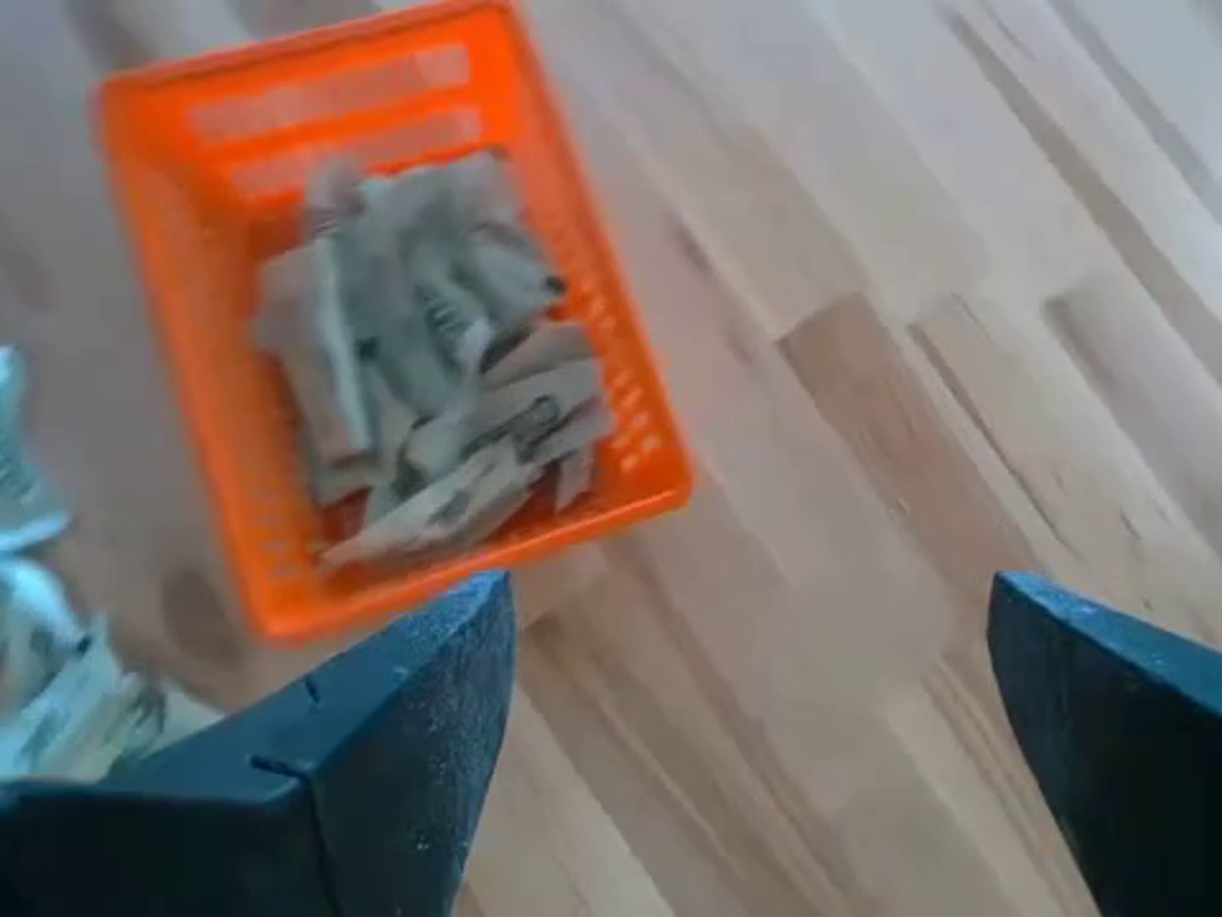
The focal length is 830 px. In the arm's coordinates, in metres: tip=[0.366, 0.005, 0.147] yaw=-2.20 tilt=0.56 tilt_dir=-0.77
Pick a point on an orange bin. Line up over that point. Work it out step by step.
Orange bin: at (398, 90)
Spot straight below the gripper: (671, 612)
Gap right in the image ≈ -0.085 m
Gap up in the image ≈ 0.147 m
Image right, in the arm's axes = (cos(yaw), sin(yaw)) = (cos(-2.20), sin(-2.20)) = (-0.589, -0.808)
Image up, in the arm's axes = (-sin(yaw), cos(yaw)) = (0.808, -0.589)
Move = gap right × image right + gap up × image up = -0.085 × (-0.589, -0.808) + 0.147 × (0.808, -0.589) = (0.169, -0.018) m
Target = tip + move = (0.366, 0.005) + (0.169, -0.018) = (0.535, -0.013) m
Length of the move = √(0.169² + (-0.018)²) = 0.170 m
Lined up before moving (within 0.02 m)? 0.170 ≥ 0.02, so no
